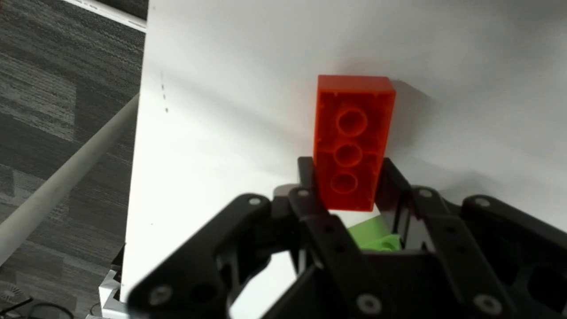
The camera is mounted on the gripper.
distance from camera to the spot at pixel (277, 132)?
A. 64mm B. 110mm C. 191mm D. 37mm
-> C
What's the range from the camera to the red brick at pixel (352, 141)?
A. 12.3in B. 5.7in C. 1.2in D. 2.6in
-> B
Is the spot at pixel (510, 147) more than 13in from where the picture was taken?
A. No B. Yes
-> A
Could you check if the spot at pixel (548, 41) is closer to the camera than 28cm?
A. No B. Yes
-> B
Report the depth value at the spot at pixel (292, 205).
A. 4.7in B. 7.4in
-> A
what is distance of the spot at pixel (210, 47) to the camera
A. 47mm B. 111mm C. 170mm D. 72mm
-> C
